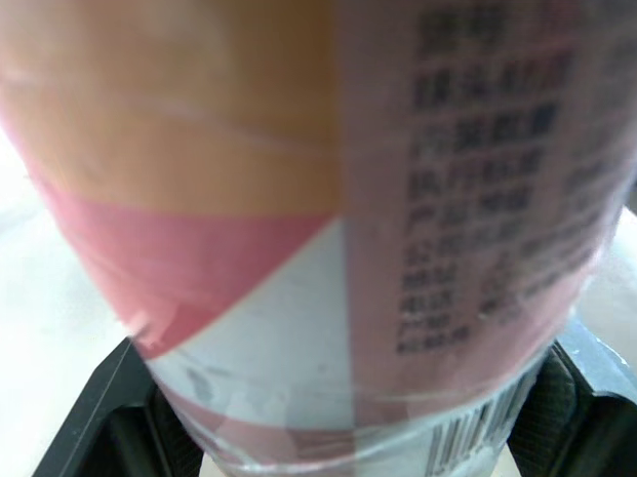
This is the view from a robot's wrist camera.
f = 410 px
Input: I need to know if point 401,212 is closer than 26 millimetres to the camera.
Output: Nope.
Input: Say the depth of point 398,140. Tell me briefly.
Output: It's about 44 millimetres away.
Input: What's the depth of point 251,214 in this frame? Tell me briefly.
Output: About 47 millimetres from the camera.
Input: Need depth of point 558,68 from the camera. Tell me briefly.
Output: Maybe 46 millimetres.
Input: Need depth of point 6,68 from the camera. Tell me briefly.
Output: 49 millimetres from the camera.
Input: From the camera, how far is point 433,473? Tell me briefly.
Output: Looks like 61 millimetres.
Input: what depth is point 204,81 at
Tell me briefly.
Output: 42 millimetres.
